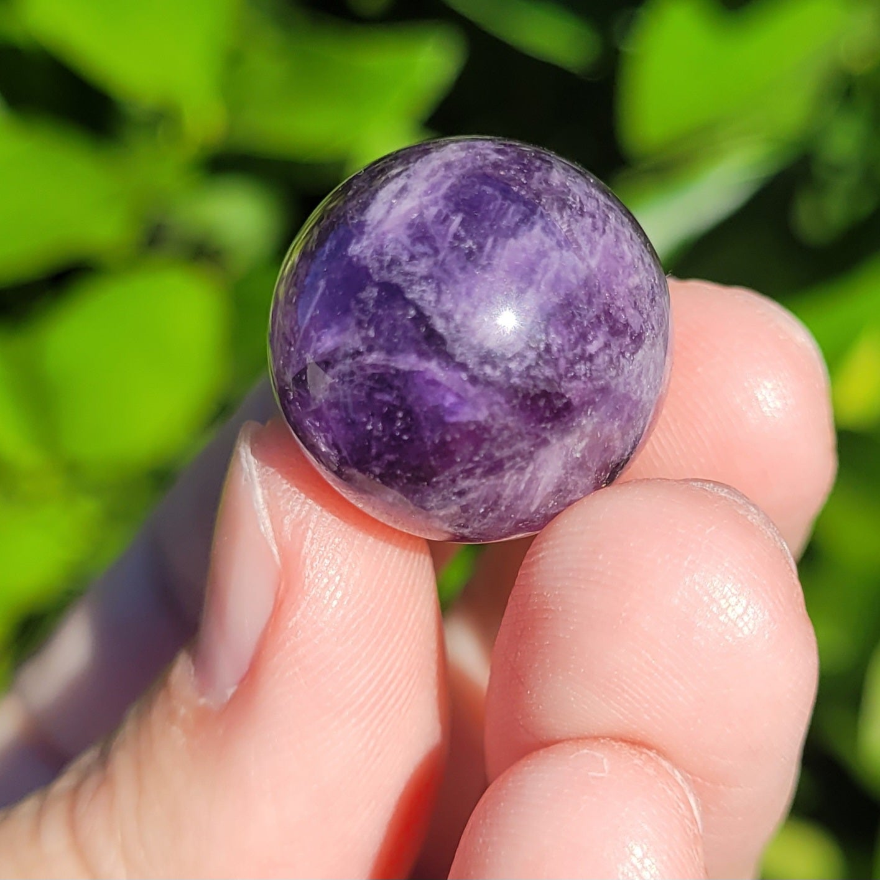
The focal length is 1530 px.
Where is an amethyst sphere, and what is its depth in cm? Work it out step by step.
Pixel: (470, 338)
Edges: (354, 500), (589, 176)
Size in pixels = √((589 − 354)² + (500 − 176)²) = 400 px
True size ≈ 2.2 cm
Depth = focal length × true size / size in pixels = 1530 × 2.2 / 400 = 8.4 cm
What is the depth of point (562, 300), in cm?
8.3
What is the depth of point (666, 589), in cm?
8.8
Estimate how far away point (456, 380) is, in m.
0.082
